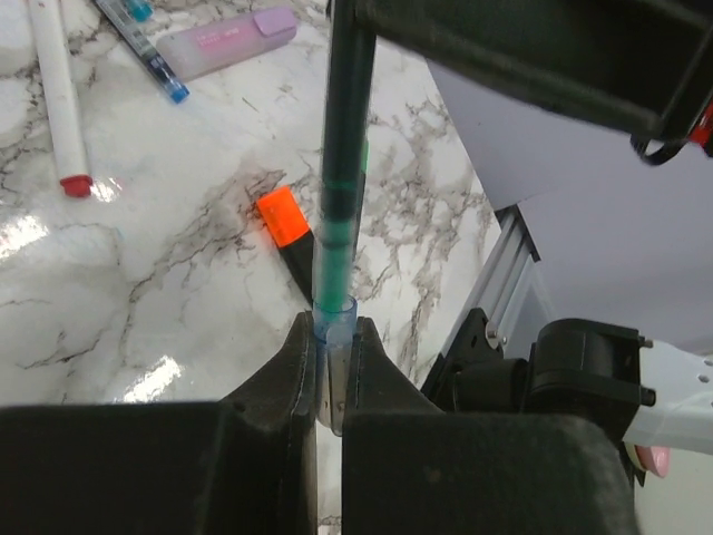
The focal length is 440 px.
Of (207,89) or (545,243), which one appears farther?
(545,243)

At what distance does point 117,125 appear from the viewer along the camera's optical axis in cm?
21.8

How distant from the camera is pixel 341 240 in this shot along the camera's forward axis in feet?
0.35

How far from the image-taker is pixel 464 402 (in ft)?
1.22

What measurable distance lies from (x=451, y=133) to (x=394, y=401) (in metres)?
0.49

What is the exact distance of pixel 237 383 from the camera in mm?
241

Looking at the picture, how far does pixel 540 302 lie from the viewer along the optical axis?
0.62 meters

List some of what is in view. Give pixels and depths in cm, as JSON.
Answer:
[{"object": "lilac highlighter", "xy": [228, 42], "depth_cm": 27.1}, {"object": "green pen", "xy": [345, 134], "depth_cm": 9.1}]

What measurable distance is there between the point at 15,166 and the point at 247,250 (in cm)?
11.7

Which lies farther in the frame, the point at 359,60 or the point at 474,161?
the point at 474,161

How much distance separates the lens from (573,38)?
3.66 inches

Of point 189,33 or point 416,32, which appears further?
point 189,33

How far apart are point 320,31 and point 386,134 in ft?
0.34

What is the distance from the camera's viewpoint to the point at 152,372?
0.681 ft

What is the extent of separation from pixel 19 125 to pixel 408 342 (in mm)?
288

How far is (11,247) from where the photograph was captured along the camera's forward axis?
17.5 centimetres

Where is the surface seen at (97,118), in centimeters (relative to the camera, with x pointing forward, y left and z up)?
(21.1, 12.8, 7.5)

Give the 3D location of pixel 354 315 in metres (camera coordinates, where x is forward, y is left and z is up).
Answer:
(0.124, 0.001, -0.012)
